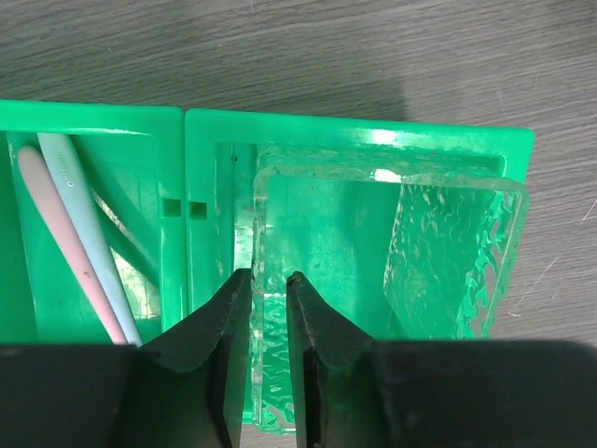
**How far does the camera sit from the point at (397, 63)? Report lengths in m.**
roughly 0.205 m

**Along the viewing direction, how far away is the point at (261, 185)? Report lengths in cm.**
roughly 11.4 cm

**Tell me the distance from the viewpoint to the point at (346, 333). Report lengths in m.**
roughly 0.086 m

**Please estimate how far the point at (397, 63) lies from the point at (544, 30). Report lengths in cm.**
roughly 7.2 cm

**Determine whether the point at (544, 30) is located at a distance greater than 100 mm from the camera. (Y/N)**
Y

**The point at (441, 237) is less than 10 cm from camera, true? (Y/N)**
N

